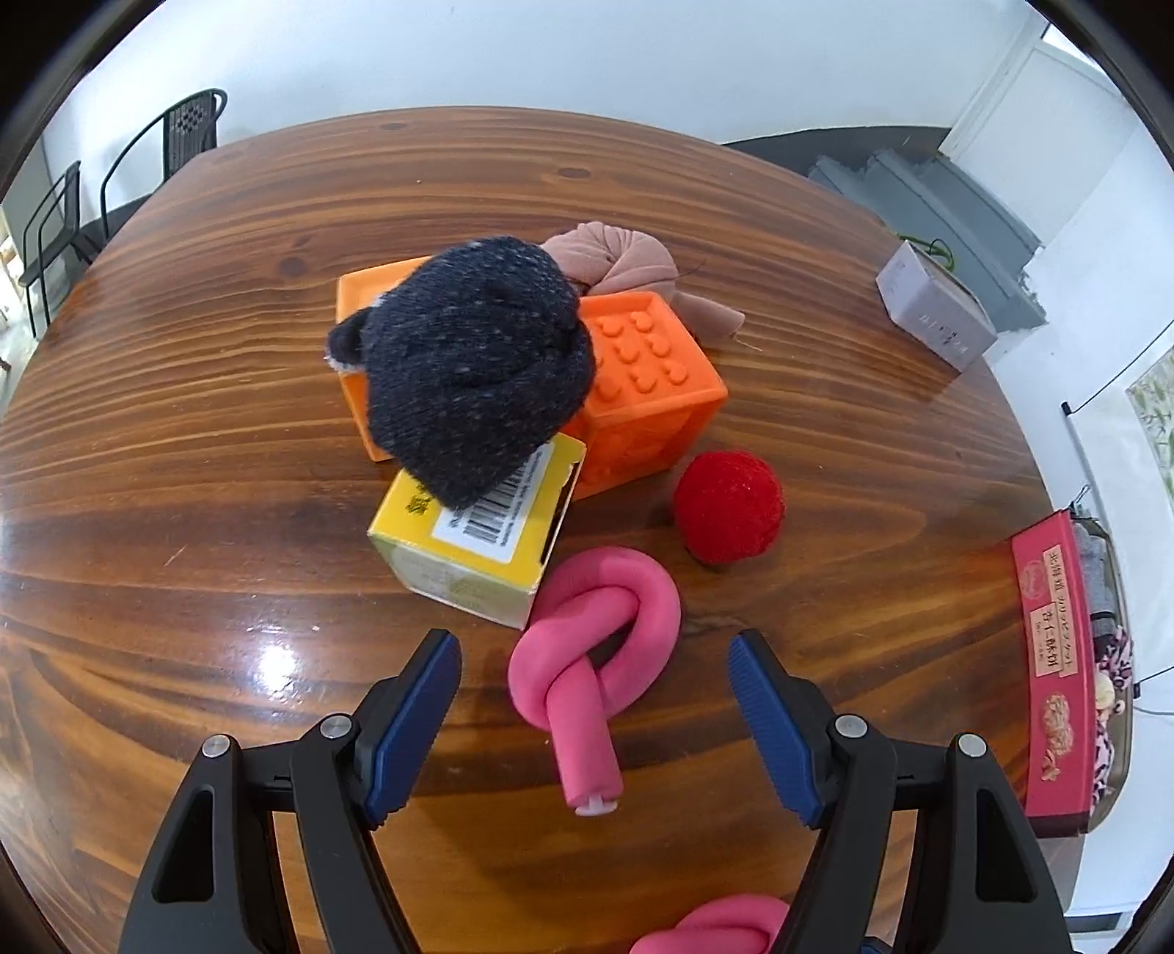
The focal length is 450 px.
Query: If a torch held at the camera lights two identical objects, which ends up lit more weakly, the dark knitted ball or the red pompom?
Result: The red pompom
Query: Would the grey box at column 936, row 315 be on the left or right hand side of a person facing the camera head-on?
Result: Left
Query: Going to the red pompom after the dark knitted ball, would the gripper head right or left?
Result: Right
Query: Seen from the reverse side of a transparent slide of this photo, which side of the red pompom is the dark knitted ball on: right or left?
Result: Right
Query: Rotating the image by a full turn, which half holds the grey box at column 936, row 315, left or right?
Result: Right
